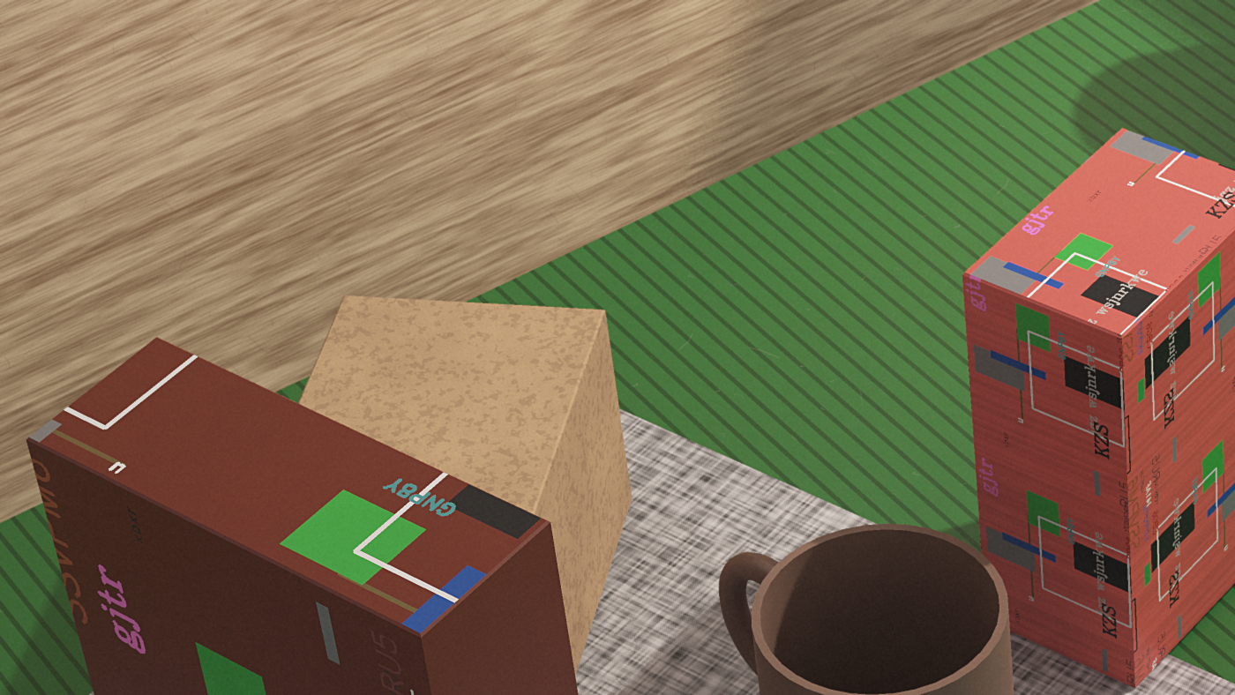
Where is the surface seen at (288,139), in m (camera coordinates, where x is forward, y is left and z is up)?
(1.852, 0.153, 0.096)

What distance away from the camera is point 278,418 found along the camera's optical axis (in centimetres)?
125.6

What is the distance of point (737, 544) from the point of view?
1514 millimetres

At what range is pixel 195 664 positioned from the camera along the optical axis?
127.4 cm

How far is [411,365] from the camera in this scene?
1.466 meters

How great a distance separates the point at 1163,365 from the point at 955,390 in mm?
220

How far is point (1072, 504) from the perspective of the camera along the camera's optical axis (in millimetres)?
1395

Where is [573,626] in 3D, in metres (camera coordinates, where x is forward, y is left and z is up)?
(1.461, 0.016, -0.102)

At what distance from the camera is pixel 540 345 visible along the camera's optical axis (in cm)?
146.7

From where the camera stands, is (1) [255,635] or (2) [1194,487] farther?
(2) [1194,487]

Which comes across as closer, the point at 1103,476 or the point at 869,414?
the point at 1103,476

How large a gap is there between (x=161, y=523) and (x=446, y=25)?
669mm

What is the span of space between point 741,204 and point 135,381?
1.500 ft

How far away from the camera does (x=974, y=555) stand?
136.6cm

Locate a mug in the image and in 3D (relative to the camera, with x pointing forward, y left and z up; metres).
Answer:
[871,616], at (1.407, -0.090, -0.095)

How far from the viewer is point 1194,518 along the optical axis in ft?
4.661

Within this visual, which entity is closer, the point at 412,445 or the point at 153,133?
the point at 412,445

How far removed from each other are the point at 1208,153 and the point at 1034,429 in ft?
1.063
